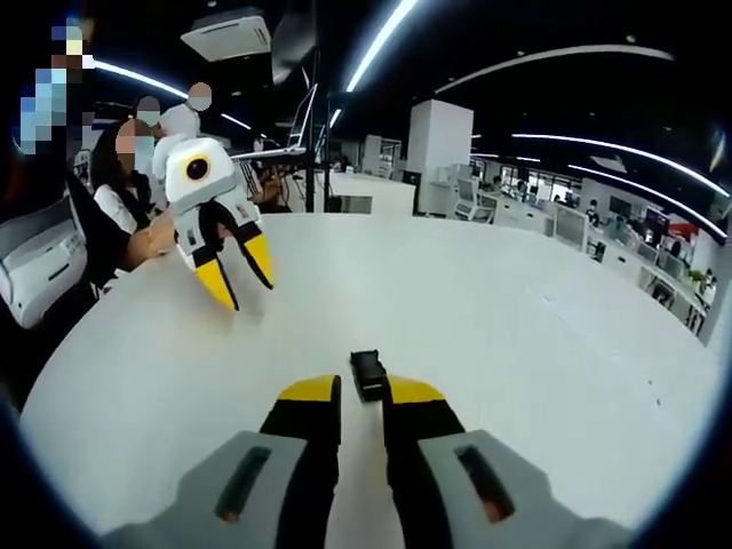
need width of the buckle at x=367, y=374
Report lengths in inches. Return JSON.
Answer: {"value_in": 0.8}
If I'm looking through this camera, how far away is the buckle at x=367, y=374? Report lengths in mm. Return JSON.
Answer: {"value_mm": 143}
